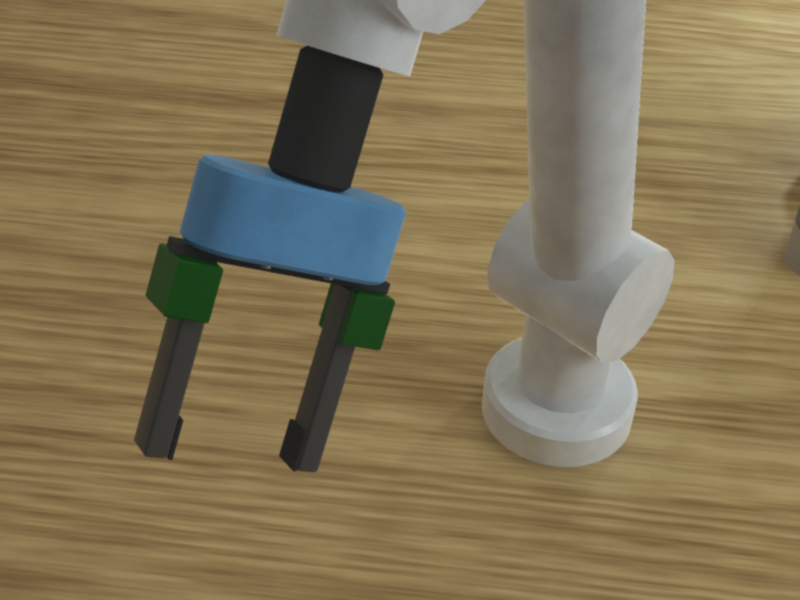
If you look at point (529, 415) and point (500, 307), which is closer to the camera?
point (529, 415)

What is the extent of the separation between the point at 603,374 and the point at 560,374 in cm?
3.5

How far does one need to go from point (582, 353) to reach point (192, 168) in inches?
18.65

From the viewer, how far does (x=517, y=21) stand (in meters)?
1.384

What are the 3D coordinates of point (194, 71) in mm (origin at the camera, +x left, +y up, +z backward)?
(216, 240, -1275)

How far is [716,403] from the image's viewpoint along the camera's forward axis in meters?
0.935

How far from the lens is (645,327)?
0.838 metres

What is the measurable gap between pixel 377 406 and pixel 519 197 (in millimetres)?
302

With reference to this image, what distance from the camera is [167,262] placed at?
1.869ft

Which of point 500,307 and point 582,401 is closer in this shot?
point 582,401

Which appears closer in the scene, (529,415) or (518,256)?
(518,256)

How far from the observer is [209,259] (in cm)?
57.5

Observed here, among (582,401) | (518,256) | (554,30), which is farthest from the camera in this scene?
(582,401)

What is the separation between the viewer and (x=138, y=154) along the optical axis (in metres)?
1.157

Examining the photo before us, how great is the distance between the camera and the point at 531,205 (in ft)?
2.532

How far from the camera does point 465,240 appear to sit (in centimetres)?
107.6

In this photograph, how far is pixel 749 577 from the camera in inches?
32.01

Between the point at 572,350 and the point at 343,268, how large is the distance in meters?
0.286

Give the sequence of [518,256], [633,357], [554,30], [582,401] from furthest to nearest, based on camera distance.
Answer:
[633,357] → [582,401] → [518,256] → [554,30]

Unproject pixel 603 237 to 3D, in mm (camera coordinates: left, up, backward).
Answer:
(-127, 39, -757)

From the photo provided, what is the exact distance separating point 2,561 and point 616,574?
16.02 inches

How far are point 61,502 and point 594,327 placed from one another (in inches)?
15.10

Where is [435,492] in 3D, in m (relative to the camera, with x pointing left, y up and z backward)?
(-0.025, -0.136, -0.858)
